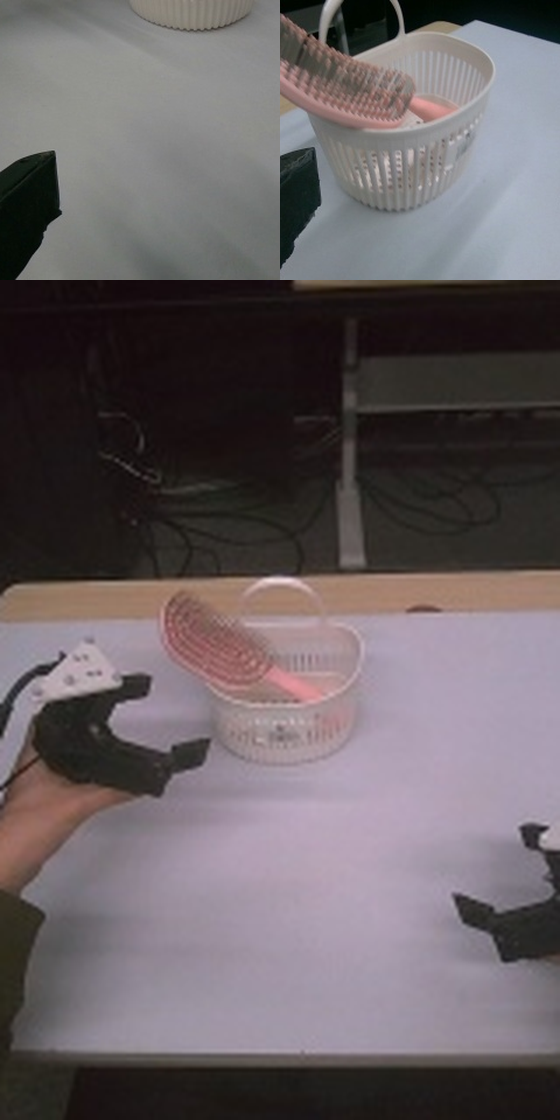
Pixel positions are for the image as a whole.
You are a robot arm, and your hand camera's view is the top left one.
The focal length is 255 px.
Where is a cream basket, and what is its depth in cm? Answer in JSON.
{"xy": [189, 13], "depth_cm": 24.5}
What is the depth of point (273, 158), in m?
0.157
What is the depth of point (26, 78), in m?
0.233
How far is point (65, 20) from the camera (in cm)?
30.0
